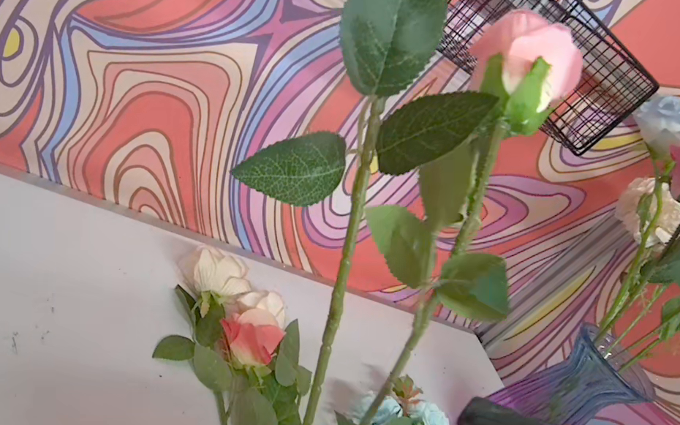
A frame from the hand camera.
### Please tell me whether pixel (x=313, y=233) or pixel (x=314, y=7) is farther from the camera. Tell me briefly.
Between pixel (x=314, y=7) and pixel (x=313, y=233), the one that lies farther from the camera is pixel (x=313, y=233).

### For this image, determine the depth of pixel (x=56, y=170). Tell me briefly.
The distance between the lens and pixel (x=56, y=170) is 57.0 cm.

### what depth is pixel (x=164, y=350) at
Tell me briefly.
Relative to the camera, pixel (x=164, y=350) sits at a depth of 49.2 cm.

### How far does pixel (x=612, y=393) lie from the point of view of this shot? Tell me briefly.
The camera is separated from pixel (x=612, y=393) by 64.2 cm.

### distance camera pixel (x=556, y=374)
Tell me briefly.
Pixel (x=556, y=374) appears at a camera distance of 68.5 cm.

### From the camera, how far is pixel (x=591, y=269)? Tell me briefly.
From where the picture was taken, pixel (x=591, y=269) is about 96.2 cm away.

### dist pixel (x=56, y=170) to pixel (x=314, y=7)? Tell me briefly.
As the crow flies, pixel (x=56, y=170) to pixel (x=314, y=7) is 37.0 cm.

